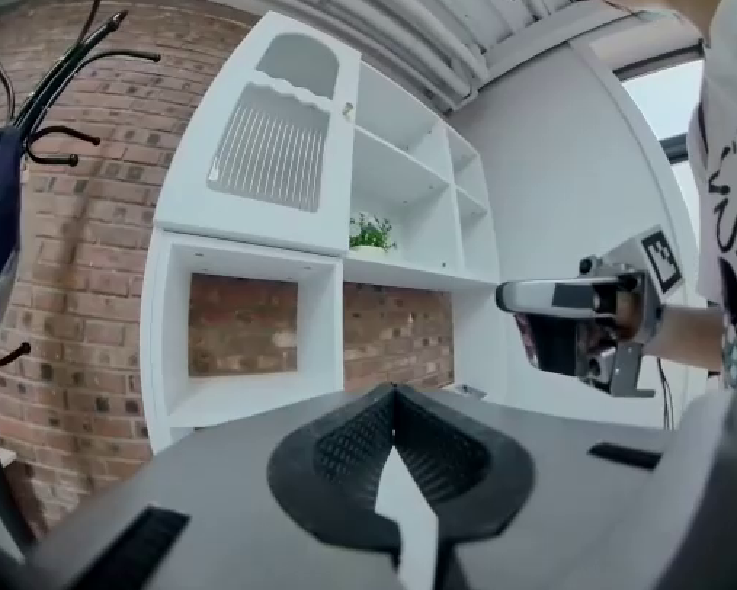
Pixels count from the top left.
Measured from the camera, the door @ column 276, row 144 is 0.323m away.
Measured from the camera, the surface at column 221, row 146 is 0.270m away.
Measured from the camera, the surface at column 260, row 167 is 0.308m away.
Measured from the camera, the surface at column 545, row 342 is 0.173m away.
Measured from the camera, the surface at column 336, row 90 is 0.390m away.
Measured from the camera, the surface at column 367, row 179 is 0.644m away.
